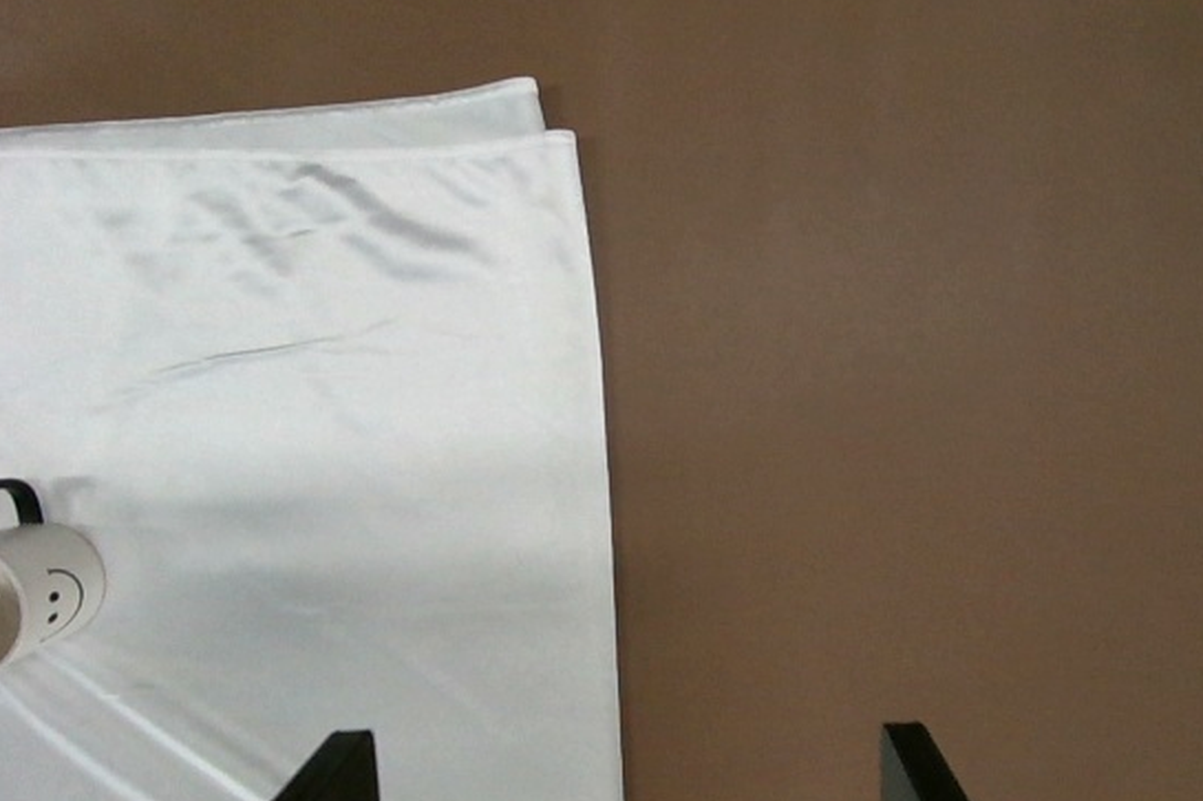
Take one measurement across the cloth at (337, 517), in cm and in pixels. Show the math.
Real size ≈ 41.4 cm
Edges: (49, 517), (608, 517)
Apparent size = 608 − 49 = 559 px
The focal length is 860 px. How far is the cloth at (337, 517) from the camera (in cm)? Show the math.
Distance from the camera = focal length × real size / apparent size = 860 × 41.4 / 559 = 63.7 cm
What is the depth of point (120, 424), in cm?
62.2
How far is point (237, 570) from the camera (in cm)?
63.1
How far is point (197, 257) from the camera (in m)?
0.612
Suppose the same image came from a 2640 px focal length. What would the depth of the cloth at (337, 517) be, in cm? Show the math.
Distance from the camera = focal length × real size / apparent size = 2640 × 41.4 / 559 = 195.5 cm
